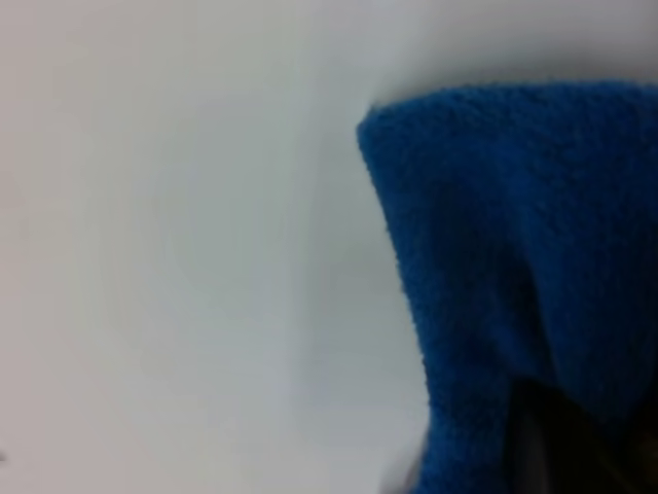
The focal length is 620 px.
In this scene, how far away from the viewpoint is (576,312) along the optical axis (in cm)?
12.1

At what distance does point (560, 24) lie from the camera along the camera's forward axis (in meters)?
0.11

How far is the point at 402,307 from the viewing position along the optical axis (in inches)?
5.21

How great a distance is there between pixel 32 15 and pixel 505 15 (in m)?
0.09

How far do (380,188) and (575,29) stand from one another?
1.75 inches

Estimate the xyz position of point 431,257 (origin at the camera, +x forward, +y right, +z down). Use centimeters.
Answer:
(12.6, 2.2, 0.1)

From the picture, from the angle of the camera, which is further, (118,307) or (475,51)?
(118,307)

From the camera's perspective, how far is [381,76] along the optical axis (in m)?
0.12

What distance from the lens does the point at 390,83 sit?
0.12 metres

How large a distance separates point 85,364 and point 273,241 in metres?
0.06

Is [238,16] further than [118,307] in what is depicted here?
No

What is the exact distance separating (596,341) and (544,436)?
0.03 metres

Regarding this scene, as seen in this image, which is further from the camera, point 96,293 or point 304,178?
point 96,293

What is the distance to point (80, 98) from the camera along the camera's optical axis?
0.13m

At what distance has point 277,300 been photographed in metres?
0.14

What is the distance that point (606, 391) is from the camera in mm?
120

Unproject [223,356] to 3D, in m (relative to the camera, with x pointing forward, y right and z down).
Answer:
(0.148, -0.024, 0.025)

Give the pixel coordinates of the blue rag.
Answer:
[514, 269]
